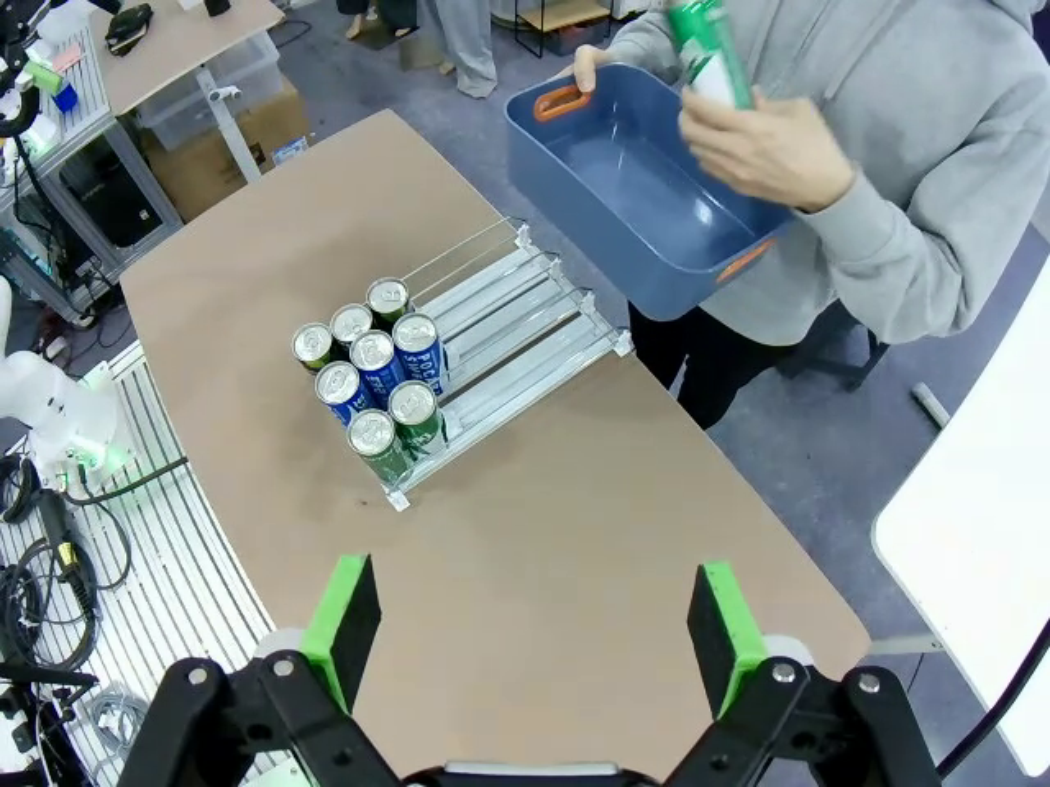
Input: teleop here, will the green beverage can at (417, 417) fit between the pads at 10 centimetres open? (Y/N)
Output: Y
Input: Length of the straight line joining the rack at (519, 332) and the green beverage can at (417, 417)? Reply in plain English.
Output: About 24.7 centimetres apart.
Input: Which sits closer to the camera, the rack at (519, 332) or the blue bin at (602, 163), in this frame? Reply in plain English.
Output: It's the blue bin.
